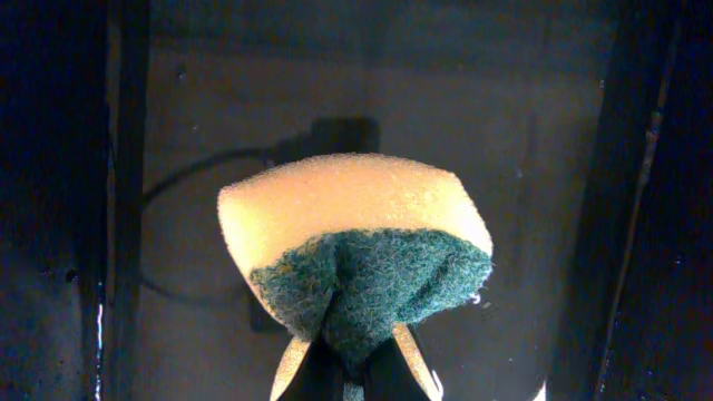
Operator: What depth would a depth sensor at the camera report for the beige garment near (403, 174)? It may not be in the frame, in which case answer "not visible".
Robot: not visible
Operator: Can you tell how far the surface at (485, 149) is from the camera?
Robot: About 124 mm
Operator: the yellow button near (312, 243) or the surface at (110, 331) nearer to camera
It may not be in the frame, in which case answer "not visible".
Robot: not visible
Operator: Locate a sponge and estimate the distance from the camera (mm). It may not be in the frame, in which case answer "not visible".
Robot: (357, 224), 71 mm
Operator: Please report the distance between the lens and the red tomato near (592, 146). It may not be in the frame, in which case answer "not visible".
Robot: not visible
